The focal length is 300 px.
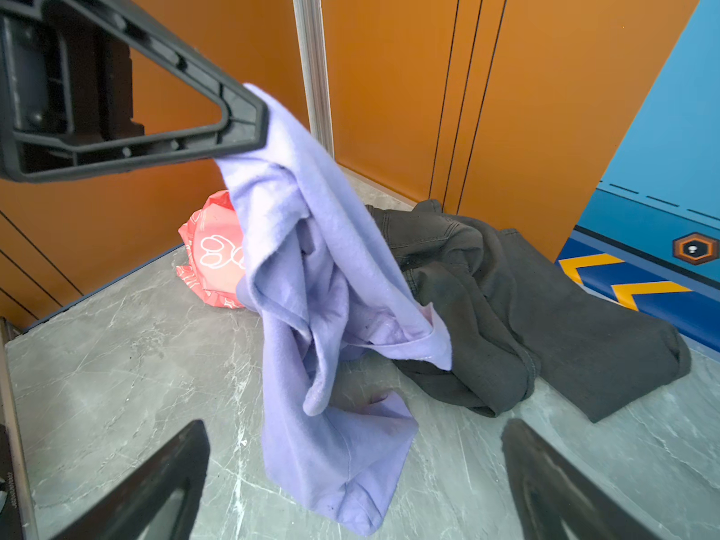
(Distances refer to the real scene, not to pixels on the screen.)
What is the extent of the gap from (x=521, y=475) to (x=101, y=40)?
0.624 ft

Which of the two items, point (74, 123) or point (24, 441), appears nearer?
point (74, 123)

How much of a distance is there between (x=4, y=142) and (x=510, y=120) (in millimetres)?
566

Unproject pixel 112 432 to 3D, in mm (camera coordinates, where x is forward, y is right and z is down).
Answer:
(385, -315, 193)

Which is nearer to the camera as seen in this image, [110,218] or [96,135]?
[96,135]

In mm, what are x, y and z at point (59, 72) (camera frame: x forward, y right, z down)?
(95, -97, -60)

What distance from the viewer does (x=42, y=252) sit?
1.686 feet

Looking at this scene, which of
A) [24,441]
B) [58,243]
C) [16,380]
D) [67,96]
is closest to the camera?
[67,96]

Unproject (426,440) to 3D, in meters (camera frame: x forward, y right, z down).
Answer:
(0.368, 0.079, 0.191)

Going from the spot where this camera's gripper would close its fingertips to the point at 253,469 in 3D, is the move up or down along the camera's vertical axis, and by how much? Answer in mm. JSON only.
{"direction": "down", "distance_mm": 168}

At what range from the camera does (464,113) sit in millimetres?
535

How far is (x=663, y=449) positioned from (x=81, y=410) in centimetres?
72.2

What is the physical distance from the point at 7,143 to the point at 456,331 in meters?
0.404

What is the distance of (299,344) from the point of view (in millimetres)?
178

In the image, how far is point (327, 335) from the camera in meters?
0.154

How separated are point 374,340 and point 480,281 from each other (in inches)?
12.93

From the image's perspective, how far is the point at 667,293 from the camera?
46.5 centimetres

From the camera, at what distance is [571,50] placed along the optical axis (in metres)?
0.395

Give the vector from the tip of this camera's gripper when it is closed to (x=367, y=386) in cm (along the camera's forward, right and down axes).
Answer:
(31.8, 1.2, 9.9)

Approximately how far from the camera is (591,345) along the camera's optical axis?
39.6 centimetres

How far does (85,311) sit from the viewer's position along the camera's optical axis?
0.513m

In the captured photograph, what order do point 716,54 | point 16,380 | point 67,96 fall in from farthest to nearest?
point 16,380 → point 716,54 → point 67,96

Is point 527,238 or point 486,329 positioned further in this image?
point 527,238

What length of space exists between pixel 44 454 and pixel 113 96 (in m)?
0.477

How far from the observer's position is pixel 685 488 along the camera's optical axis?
33.2 centimetres

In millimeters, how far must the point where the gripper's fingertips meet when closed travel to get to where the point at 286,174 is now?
88

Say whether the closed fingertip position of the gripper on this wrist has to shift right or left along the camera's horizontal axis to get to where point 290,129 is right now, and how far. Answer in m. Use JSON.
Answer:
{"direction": "left", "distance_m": 0.024}
